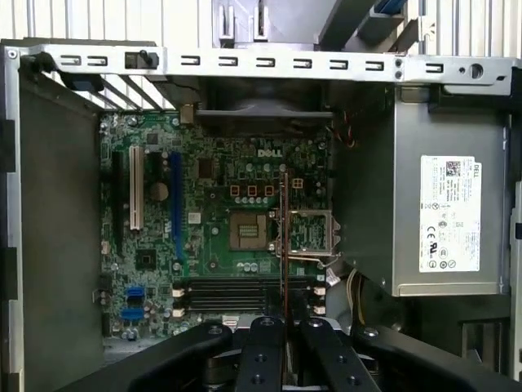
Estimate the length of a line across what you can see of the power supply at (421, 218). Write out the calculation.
Real size ~ 12.8 cm
Edges: (419, 295), (425, 104)
Apparent size = sqrt((425 - 419)**2 + (295 - 104)**2) = 191 px
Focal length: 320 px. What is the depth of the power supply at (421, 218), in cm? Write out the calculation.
Depth = focal length * real size / apparent size = 320 * 12.8 / 191 = 21.4 cm
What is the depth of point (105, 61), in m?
0.186
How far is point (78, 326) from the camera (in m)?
0.307
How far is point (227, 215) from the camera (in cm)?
35.2
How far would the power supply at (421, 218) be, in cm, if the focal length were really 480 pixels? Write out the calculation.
Depth = focal length * real size / apparent size = 480 * 12.8 / 191 = 32.2 cm
